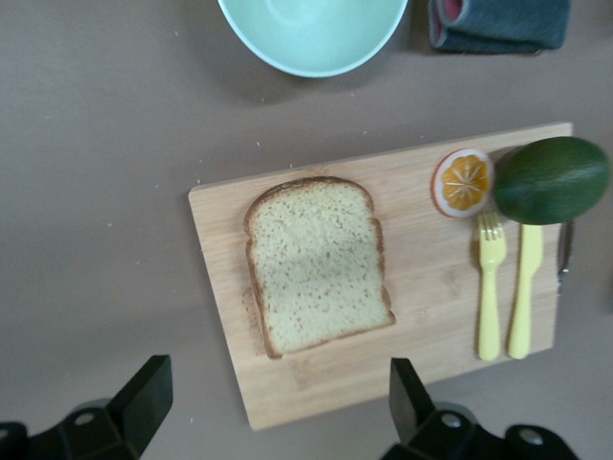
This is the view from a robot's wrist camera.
<question>Which side should the gripper move toward to decrease its distance from the orange slice at (462,182)?</question>
<answer>right</answer>
<question>which way sideways does the avocado at (551,180) need to go in the picture to line up with the gripper?</question>
<answer>left</answer>
